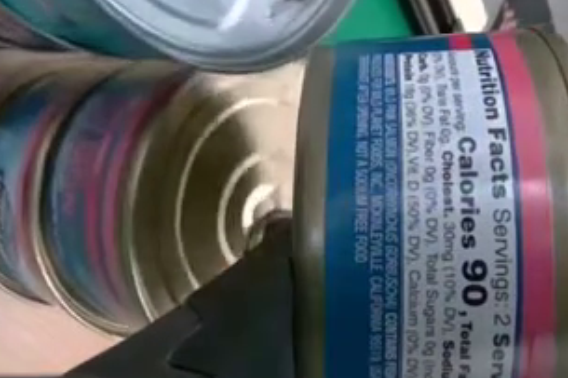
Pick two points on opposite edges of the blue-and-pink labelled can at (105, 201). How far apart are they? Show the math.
True span ≈ 6.1 cm
Opposite edges: (88, 307), (126, 73)
Span in pixels = √((126 − 88)² + (307 − 73)²) = 237 px
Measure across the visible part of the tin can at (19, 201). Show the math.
True span ≈ 5.8 cm
Opposite edges: (4, 275), (45, 76)
Span in pixels = √((45 − 4)² + (275 − 76)²) = 203 px
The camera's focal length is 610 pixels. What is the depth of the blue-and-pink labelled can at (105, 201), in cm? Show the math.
Distance = focal length × true span / span in pixels = 610 × 6.1 / 237 = 15.7 cm
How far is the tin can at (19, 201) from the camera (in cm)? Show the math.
Distance = focal length × true span / span in pixels = 610 × 5.8 / 203 = 17.4 cm
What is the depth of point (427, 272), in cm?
8.4
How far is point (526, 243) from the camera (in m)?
0.084
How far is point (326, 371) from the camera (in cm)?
8.8
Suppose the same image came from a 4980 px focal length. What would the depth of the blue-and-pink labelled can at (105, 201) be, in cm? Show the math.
Distance = focal length × true span / span in pixels = 4980 × 6.1 / 237 = 128.2 cm
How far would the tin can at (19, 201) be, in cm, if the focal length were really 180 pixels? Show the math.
Distance = focal length × true span / span in pixels = 180 × 5.8 / 203 = 5.1 cm
